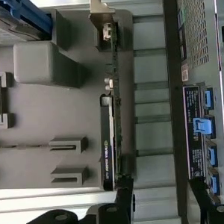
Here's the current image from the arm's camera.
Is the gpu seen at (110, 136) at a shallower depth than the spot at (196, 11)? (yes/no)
No.
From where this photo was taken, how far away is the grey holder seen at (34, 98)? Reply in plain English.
Maybe 35.5 centimeters.
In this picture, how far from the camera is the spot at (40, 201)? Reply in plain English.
The camera is 37.0 centimeters from the spot at (40, 201).
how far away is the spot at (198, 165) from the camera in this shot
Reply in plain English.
33.1 centimeters.
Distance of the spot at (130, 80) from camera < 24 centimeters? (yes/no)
No.
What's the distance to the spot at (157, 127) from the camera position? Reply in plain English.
Somewhere near 34.9 centimeters.
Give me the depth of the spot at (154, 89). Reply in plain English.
I'd say 34.7 centimeters.
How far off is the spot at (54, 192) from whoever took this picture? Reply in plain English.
Looks like 36.8 centimeters.
